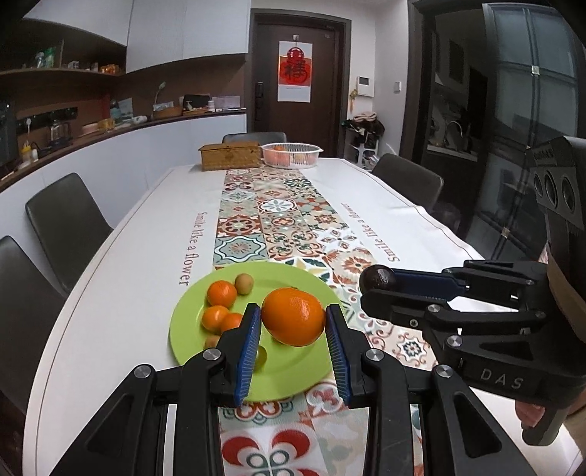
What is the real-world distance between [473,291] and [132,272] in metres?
0.49

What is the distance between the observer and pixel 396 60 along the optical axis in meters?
1.53

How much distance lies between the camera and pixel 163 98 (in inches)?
63.99

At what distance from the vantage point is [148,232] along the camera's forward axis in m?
0.49

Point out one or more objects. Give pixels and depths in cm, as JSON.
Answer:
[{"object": "dark fruit", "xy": [377, 278], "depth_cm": 14.3}, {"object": "green plate", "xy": [296, 370], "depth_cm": 22.3}, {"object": "patterned runner", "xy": [284, 220], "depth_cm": 55.3}, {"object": "white basket", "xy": [292, 155], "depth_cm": 92.1}, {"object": "wicker box", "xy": [229, 155], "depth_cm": 92.6}]

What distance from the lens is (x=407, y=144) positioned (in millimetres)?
1730

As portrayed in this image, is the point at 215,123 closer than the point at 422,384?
No

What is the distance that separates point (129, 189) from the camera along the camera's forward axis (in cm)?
135.4

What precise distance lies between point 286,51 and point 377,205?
6.990 feet

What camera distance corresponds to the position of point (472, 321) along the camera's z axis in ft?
0.26

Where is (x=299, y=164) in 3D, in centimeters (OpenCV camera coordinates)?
(2.6, -30.5, 95.7)

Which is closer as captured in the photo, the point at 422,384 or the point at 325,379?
the point at 422,384

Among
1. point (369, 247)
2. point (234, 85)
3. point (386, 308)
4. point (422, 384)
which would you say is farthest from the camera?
point (234, 85)

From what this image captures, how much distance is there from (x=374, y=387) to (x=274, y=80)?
2.50 m

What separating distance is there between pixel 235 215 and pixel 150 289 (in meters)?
0.29

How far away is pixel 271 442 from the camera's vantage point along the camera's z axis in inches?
6.36

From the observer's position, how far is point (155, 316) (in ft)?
0.94

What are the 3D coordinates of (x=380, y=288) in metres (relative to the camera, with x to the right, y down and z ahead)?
(0.056, 0.032, 0.140)
